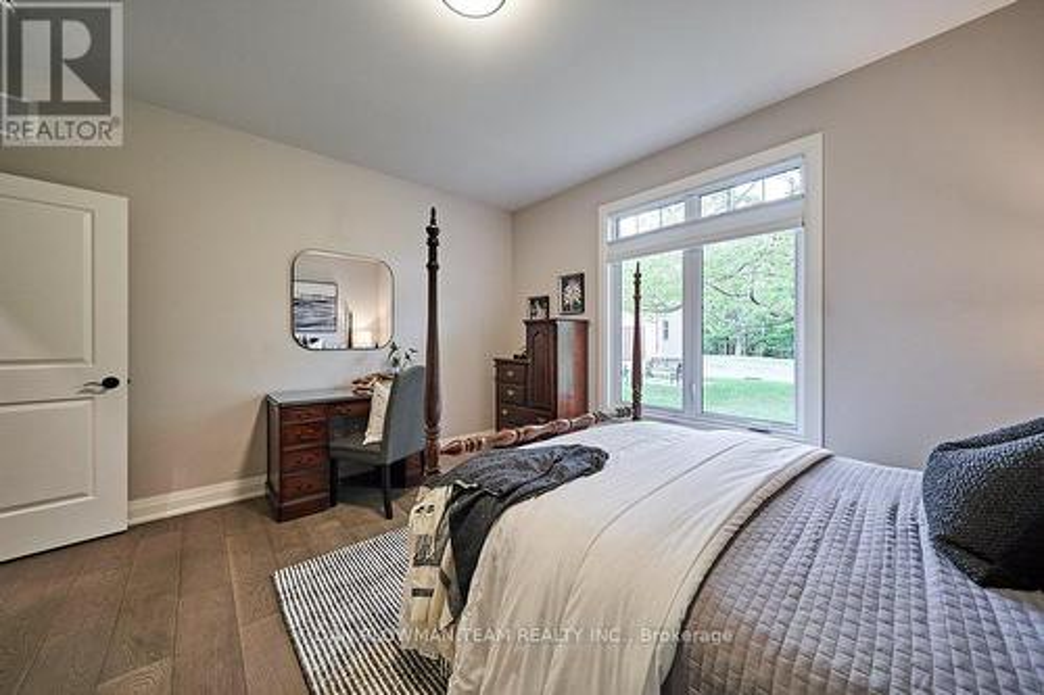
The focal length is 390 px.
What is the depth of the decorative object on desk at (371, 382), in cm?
321.2
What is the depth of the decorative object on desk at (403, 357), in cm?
367.6
